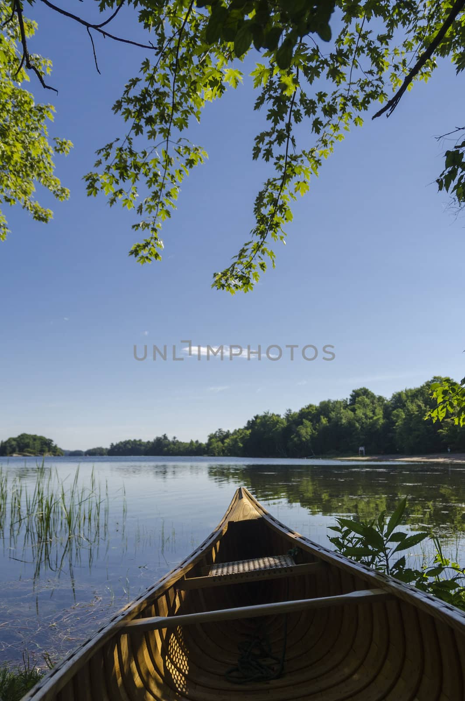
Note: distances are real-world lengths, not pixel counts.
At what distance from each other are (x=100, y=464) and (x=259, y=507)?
235ft

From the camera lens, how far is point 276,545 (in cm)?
529

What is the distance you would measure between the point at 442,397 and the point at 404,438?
66441 mm

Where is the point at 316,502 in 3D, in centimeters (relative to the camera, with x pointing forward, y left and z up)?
(1594, -349, -630)

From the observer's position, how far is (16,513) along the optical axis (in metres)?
12.0

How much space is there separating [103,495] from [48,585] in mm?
13065

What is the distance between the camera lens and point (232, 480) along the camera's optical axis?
29312 mm

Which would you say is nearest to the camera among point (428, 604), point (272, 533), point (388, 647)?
point (428, 604)

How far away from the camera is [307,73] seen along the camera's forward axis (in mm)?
4004

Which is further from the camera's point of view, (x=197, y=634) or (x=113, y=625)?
(x=197, y=634)

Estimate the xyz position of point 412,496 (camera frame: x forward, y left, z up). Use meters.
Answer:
(16.45, -7.72, -6.24)

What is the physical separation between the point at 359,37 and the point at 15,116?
27.6 feet

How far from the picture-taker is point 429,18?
495cm

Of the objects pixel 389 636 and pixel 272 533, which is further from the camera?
pixel 272 533

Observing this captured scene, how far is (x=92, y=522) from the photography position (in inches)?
452

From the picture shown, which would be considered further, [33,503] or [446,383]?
[33,503]

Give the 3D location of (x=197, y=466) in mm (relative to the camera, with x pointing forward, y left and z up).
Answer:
(63344, 5854, -19117)

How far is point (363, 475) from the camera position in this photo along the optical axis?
30406mm

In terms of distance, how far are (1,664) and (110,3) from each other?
7.13 meters

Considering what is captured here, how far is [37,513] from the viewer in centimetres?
1016

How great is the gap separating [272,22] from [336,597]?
137 inches

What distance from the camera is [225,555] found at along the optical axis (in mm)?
5434

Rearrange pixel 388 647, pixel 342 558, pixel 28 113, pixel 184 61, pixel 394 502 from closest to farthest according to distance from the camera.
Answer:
pixel 388 647 → pixel 342 558 → pixel 184 61 → pixel 28 113 → pixel 394 502
